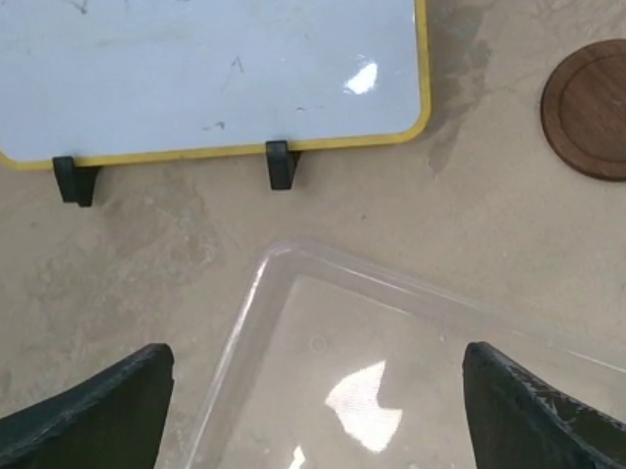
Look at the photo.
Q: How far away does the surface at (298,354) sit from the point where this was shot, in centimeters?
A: Its depth is about 37.1 centimeters.
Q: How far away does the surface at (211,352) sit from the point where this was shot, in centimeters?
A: Its depth is about 38.6 centimeters.
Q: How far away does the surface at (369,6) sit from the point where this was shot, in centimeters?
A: Its depth is about 33.5 centimeters.
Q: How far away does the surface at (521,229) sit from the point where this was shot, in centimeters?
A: Its depth is about 35.2 centimeters.
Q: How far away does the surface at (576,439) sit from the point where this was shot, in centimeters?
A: Its depth is about 8.2 centimeters.
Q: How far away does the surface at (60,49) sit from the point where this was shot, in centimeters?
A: Its depth is about 38.2 centimeters.
